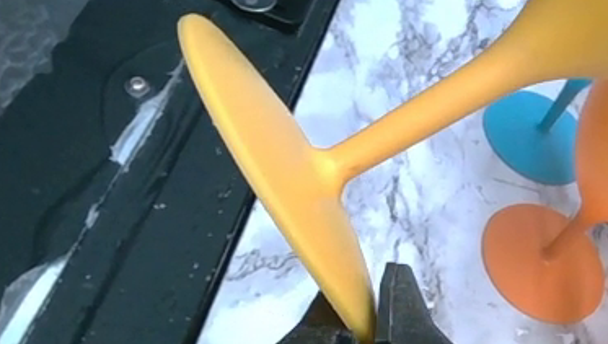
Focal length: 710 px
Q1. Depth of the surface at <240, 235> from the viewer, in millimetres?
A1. 354 mm

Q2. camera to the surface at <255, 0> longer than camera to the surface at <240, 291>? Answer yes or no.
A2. yes

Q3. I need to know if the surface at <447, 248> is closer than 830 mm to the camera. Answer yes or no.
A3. yes

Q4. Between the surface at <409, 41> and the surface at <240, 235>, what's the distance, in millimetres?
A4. 189 mm

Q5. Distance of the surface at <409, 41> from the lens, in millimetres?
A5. 463 mm

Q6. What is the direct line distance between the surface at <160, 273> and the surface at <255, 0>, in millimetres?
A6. 189 mm

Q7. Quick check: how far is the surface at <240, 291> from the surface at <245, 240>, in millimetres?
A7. 28 mm

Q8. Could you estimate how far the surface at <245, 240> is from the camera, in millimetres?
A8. 351 mm

